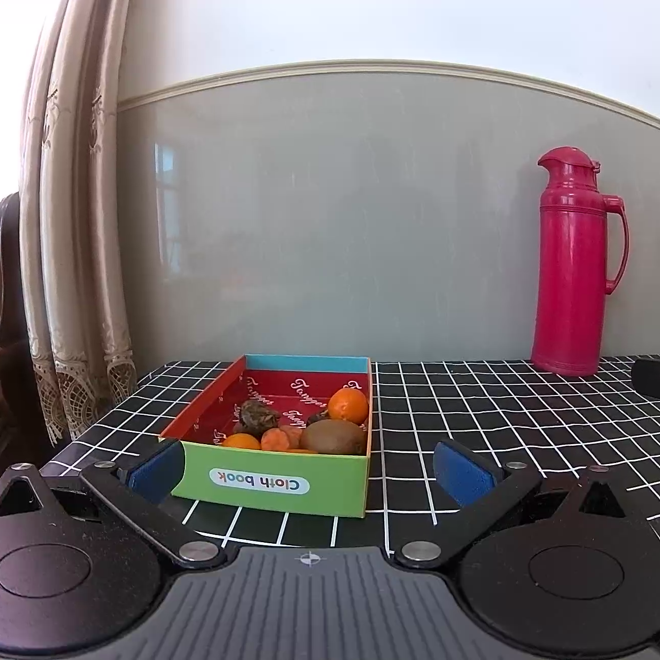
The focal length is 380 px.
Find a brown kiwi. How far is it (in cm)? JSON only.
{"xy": [326, 436], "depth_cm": 32.8}
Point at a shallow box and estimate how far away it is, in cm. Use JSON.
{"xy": [323, 484], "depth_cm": 27.1}
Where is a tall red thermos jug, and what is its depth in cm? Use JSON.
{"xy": [574, 285], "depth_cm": 51.5}
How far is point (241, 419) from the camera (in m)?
0.353
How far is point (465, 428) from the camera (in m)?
0.414
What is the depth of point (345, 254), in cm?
66.0
